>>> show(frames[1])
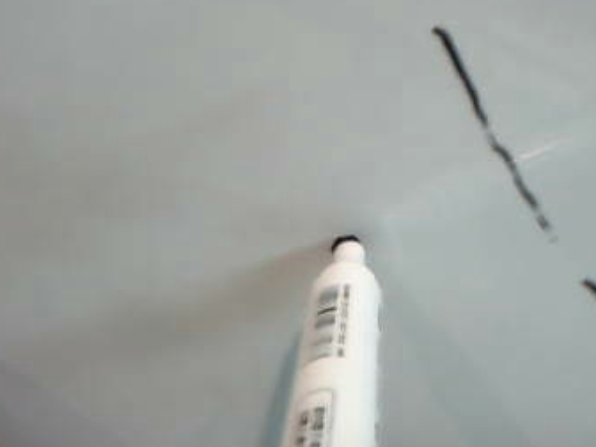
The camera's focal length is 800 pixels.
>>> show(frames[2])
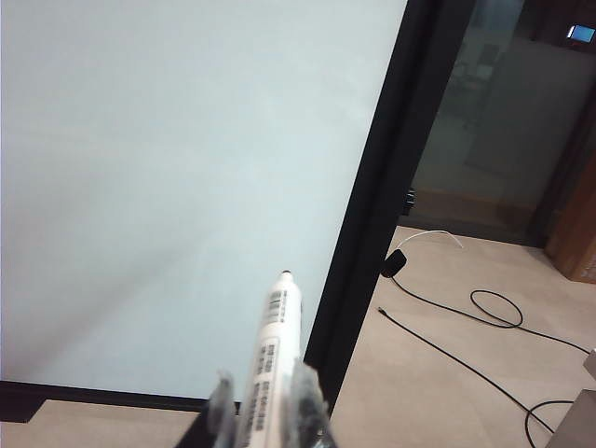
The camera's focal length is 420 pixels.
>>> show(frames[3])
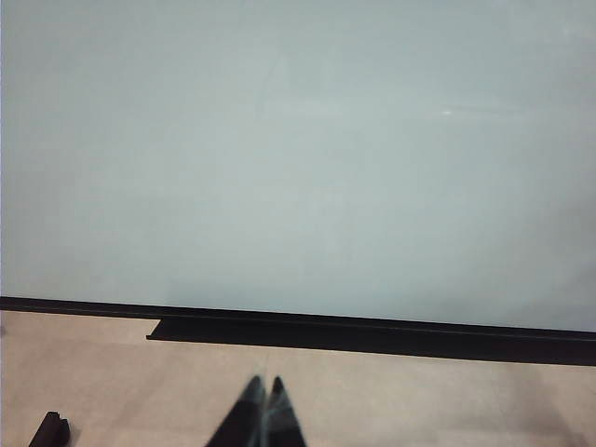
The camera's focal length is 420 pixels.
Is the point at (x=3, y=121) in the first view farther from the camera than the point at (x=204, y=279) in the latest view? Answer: no
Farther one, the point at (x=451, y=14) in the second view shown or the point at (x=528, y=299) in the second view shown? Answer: the point at (x=528, y=299) in the second view shown
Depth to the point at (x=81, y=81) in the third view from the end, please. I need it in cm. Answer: 21.3cm
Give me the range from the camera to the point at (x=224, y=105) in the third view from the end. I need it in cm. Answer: 19.3cm
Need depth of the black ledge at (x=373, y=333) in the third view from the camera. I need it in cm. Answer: 57.0cm
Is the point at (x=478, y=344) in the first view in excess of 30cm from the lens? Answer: no
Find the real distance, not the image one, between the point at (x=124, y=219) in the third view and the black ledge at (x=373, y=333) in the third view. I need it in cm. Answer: 36.4cm
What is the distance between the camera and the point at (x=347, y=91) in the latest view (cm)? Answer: 46.5cm
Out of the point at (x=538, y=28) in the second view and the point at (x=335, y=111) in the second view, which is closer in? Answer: the point at (x=335, y=111) in the second view
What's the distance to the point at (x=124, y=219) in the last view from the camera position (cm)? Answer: 55.9cm
